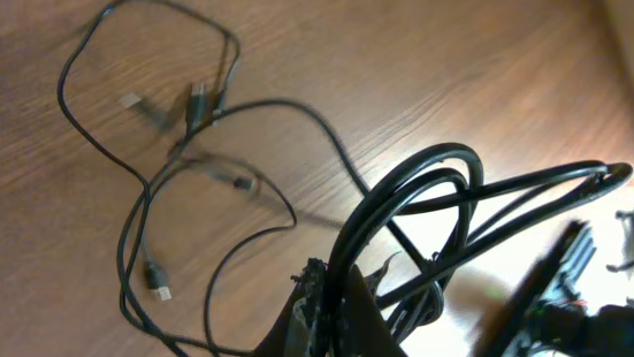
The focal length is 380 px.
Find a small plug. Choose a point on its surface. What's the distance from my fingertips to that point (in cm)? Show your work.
Where the fingertips would meet: pixel (335, 282), depth ≈ 9.5 cm
Small plug: pixel (155, 276), depth ≈ 32.3 cm
Ahead = object depth − fingertip depth = 32.3 − 9.5 = 22.8 cm
Right of the fingertips ≈ -15.9 cm
Down from the fingertips ≈ 7.7 cm
Distance = √(ahead² + right² + down²) = √(22.8² + (-15.9)² + 7.7²) = 28.8 cm
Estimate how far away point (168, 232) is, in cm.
33.1
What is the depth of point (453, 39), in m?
0.53
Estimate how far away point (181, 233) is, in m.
0.34
